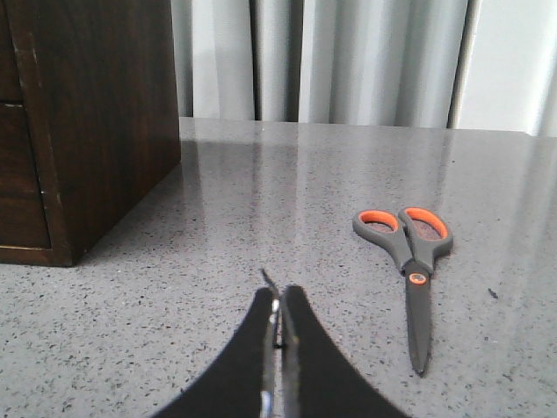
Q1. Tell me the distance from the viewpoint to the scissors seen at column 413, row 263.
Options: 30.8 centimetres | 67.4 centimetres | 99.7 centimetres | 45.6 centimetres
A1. 30.8 centimetres

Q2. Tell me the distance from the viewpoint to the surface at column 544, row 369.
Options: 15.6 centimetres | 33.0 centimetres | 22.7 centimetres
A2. 22.7 centimetres

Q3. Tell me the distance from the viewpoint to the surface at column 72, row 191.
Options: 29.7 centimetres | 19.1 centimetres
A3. 29.7 centimetres

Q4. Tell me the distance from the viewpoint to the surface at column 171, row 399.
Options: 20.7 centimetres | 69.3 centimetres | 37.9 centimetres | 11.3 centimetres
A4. 20.7 centimetres

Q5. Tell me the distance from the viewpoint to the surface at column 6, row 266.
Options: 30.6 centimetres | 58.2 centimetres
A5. 30.6 centimetres

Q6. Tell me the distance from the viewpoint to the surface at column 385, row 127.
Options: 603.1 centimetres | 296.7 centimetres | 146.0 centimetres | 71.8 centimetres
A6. 71.8 centimetres

